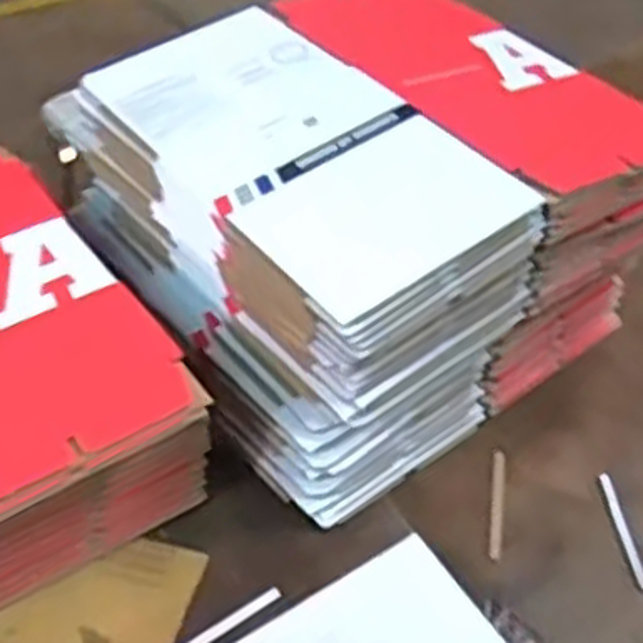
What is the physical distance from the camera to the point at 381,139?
691mm

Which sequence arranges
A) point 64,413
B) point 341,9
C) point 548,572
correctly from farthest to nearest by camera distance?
1. point 341,9
2. point 548,572
3. point 64,413

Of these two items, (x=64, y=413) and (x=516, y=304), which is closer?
(x=64, y=413)

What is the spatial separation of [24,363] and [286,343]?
0.165 m

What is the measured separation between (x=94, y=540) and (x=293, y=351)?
0.595 feet

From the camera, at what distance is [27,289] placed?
663 millimetres

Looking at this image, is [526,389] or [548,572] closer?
[548,572]

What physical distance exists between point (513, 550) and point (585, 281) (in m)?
0.212

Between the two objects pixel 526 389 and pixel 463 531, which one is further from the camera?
pixel 526 389

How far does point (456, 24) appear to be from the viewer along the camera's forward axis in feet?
2.724

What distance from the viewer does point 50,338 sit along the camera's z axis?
0.634 m

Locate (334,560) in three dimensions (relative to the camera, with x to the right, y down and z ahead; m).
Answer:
(0.009, 0.163, 0.692)

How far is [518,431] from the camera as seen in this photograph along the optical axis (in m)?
0.770

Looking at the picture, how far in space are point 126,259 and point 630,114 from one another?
400mm

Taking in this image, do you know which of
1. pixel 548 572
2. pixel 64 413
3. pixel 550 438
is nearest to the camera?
pixel 64 413

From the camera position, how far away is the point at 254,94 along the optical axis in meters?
0.723

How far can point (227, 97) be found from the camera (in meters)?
0.717

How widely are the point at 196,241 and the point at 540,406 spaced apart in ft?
0.985

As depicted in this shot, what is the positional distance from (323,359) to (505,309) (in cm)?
15.4

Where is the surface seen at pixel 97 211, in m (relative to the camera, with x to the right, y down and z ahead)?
(-0.183, -0.091, 0.824)

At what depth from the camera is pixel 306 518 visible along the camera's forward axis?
0.702 m

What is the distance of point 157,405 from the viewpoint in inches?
23.50

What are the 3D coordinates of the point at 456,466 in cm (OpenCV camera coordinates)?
(10.0, 10.7, 74.1)
